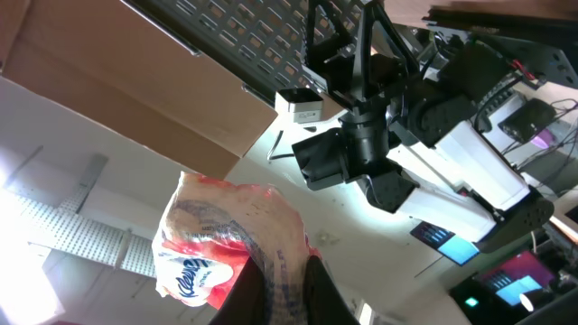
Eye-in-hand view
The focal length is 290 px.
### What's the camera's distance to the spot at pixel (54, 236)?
2.42 m

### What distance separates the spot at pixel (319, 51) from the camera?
0.35 m

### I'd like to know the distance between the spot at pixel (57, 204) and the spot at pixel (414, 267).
4.03 m

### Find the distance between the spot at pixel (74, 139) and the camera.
2.46 m

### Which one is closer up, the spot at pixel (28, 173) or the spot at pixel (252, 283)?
the spot at pixel (252, 283)

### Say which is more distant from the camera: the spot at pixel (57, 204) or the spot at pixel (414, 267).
the spot at pixel (414, 267)

